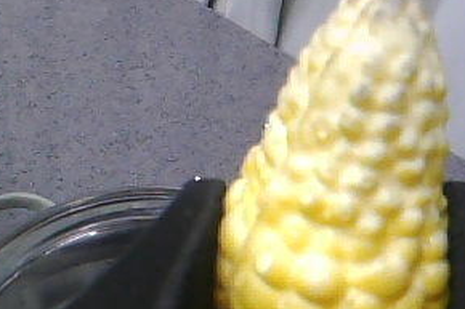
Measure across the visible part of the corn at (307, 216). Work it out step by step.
Actual span ~ 2.9 cm
Edge pixels: (225, 215), (445, 220)
Span in the image = sqrt((445 - 225)**2 + (220 - 215)**2) = 220 px
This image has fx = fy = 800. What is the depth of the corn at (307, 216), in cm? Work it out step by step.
Distance from the camera = focal length * actual span / span in the image = 800 * 2.9 / 220 = 10.5 cm
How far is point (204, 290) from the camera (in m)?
0.10
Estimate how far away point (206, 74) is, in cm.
78.3
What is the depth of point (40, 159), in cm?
66.6
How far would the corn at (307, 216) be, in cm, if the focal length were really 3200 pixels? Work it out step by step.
Distance from the camera = focal length * actual span / span in the image = 3200 * 2.9 / 220 = 42.2 cm
